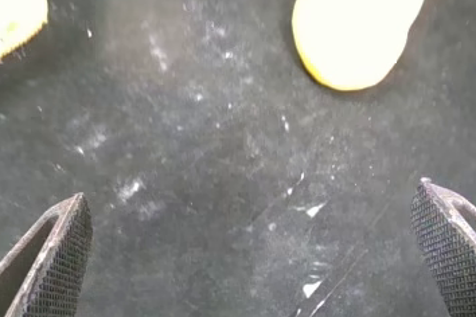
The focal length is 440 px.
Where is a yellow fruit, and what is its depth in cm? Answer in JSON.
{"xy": [354, 11], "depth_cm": 25.1}
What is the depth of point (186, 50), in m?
0.273
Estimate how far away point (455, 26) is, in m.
0.328
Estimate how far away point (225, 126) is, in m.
0.263
